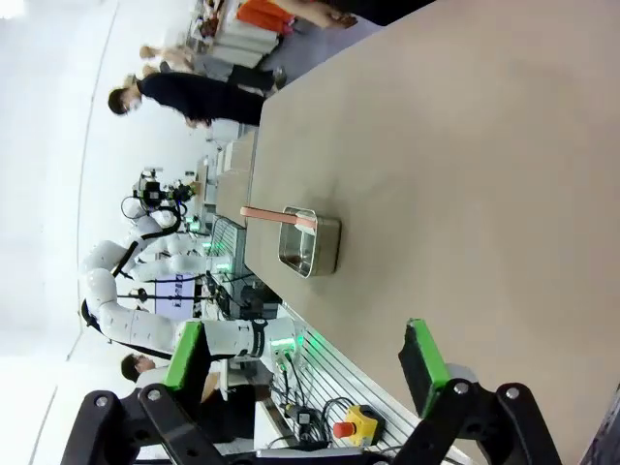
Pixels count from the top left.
- Looking at this photo, what's the depth of the point at (516, 365) (inches)? Answer in a sentence.
- The distance from the camera to the point at (516, 365) comes out to 11.9 in.
- Camera distance of the point at (360, 32) (inches)? Answer in a sentence.
- Along the camera's viewing axis, the point at (360, 32) is 87.8 in out.
- Distance of the point at (25, 80) from the lens (inches)? Answer in a sentence.
- The depth of the point at (25, 80) is 118.5 in.
- In the actual world, the point at (516, 365) is how far from the point at (136, 409) (inches)? Answer in a sentence.
- The direct distance between the point at (516, 365) and the point at (136, 409) works out to 13.8 in.
- Which object has the greater depth, the point at (68, 232) or the point at (136, 409)? Answer in a sentence.
- Of the point at (68, 232) and the point at (136, 409), the one sitting further away is the point at (68, 232).
- Quick check: how far is the point at (25, 80) from the point at (258, 203) (inches)? Answer in a sentence.
- The real-world distance between the point at (25, 80) and the point at (258, 203) is approximately 169.4 in.
- Do you think the point at (258, 203) or the point at (585, 437) is closer to the camera? Answer in a sentence.
- When the point at (258, 203) and the point at (585, 437) are compared by distance to the camera, the closer is the point at (585, 437).
